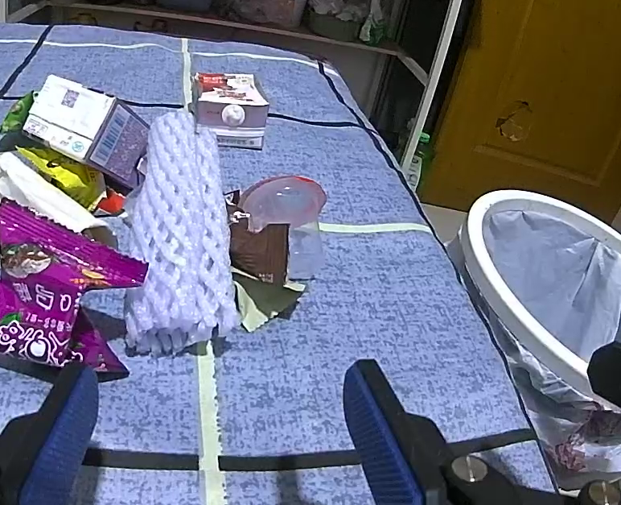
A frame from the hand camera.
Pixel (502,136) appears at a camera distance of 132 centimetres.
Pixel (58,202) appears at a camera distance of 20 centimetres.
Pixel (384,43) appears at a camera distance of 131 centimetres.
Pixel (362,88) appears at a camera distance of 150 centimetres.
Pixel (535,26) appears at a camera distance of 113 centimetres.
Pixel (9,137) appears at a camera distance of 29 centimetres.
